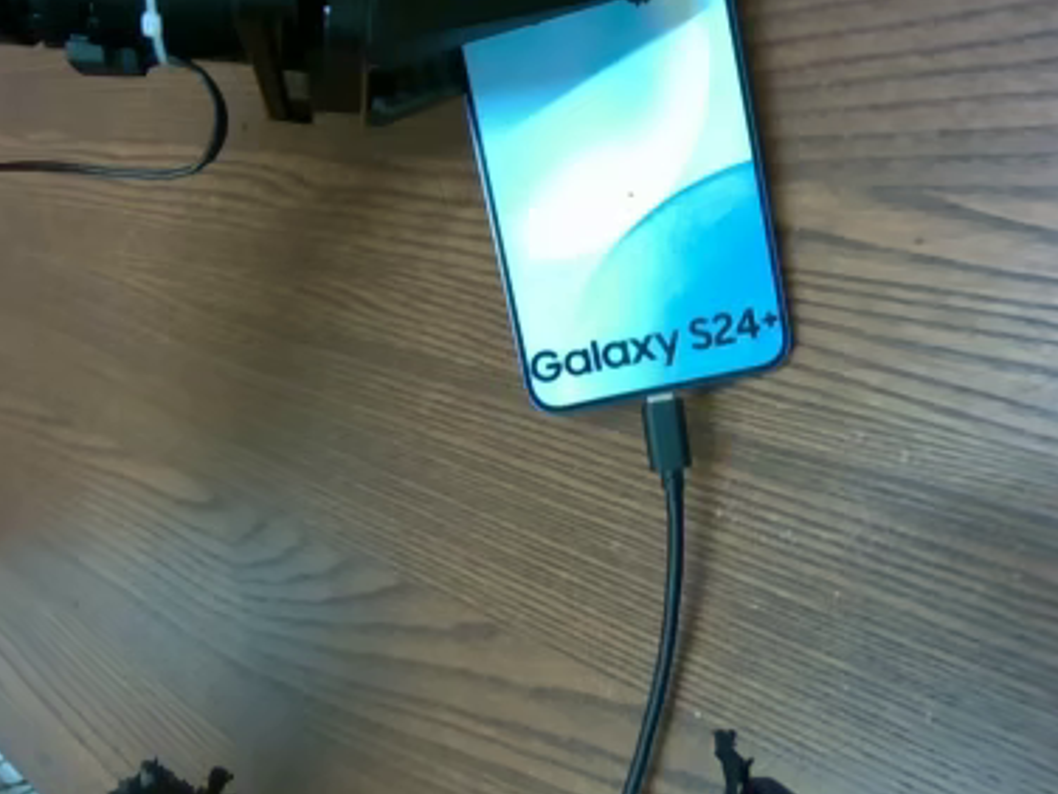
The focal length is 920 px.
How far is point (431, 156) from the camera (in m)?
0.344
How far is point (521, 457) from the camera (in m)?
0.327
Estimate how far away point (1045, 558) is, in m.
0.224
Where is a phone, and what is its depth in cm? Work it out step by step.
Location: (612, 105)
Endpoints: (494, 219), (760, 171)
Apparent span = √((760 - 494)² + (219 - 171)²) = 270 px
Actual span ≈ 7.9 cm
Distance = focal length × actual span / apparent span = 920 × 7.9 / 270 = 26.9 cm
